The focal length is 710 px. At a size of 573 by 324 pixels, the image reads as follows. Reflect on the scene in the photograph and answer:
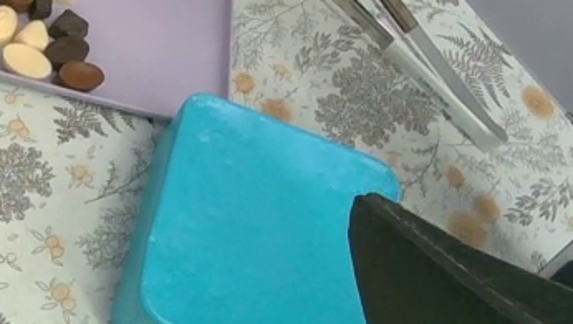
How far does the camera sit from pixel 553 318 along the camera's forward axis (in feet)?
0.29

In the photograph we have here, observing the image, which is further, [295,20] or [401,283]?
[295,20]

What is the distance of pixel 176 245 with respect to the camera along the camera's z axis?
46.6cm

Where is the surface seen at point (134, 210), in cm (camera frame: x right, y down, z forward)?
(-11.5, 3.7, 53.2)

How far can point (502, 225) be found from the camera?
2.315 feet

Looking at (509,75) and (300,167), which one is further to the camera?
(509,75)

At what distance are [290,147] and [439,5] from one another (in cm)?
35.8

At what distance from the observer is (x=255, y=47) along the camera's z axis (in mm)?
666

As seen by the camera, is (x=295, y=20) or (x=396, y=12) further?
(x=396, y=12)

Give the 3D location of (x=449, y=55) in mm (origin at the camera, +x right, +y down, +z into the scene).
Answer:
(168, -115, 790)

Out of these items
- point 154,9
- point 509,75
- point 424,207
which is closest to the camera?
point 154,9

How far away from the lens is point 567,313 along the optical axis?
0.09m

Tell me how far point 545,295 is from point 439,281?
0.050ft

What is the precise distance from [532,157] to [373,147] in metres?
0.19

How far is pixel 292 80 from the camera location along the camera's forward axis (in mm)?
669

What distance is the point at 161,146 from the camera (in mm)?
525

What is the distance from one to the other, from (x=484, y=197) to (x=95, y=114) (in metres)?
0.38

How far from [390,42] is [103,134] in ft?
1.07

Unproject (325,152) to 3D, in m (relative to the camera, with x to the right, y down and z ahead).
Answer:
(0.027, -0.008, 0.564)

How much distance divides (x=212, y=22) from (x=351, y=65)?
14.8cm

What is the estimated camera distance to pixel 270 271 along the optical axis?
49.0 cm

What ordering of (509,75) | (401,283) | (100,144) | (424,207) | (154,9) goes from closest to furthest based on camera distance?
(401,283) → (100,144) → (154,9) → (424,207) → (509,75)

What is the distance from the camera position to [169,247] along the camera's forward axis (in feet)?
1.52
